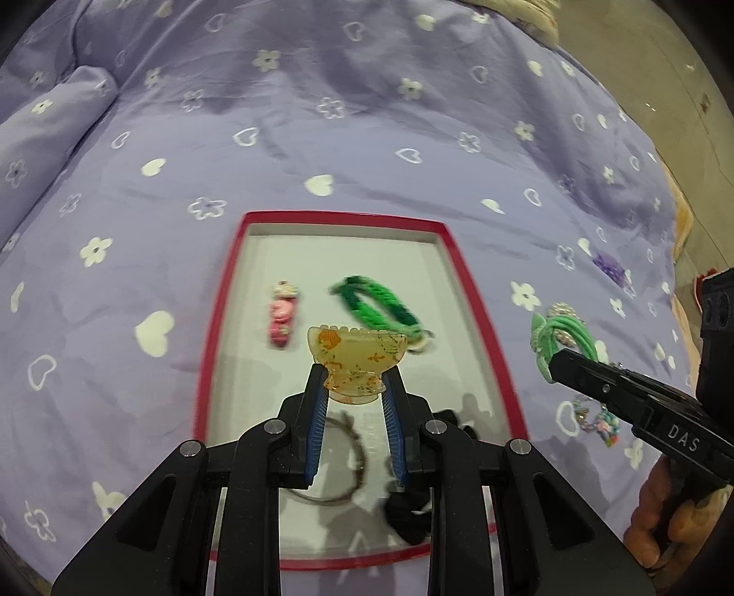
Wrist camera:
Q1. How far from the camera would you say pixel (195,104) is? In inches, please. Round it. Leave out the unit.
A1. 13

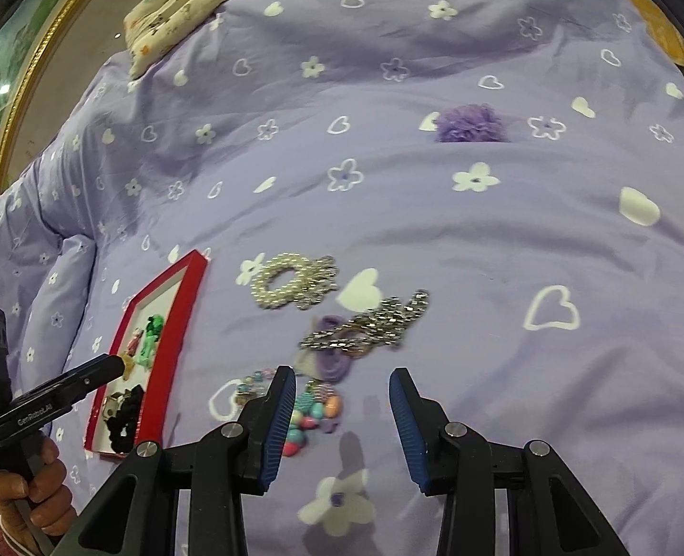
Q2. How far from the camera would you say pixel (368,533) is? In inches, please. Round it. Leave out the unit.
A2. 4

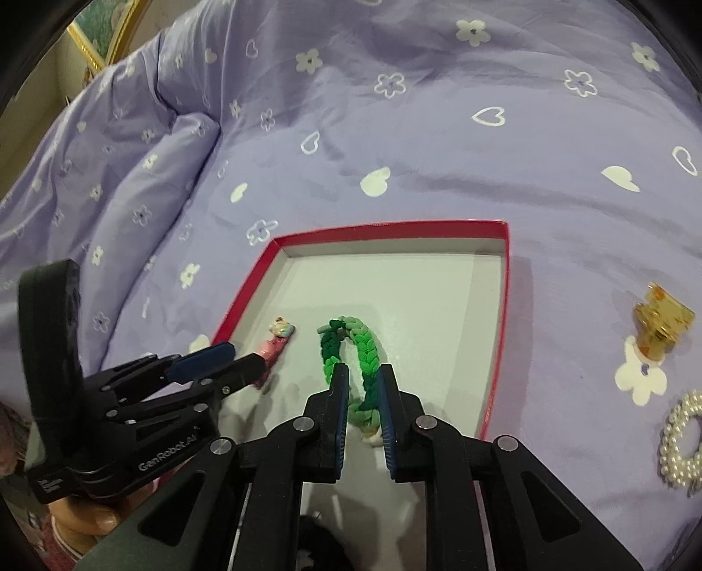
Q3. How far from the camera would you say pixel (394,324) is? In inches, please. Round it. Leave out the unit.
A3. 7

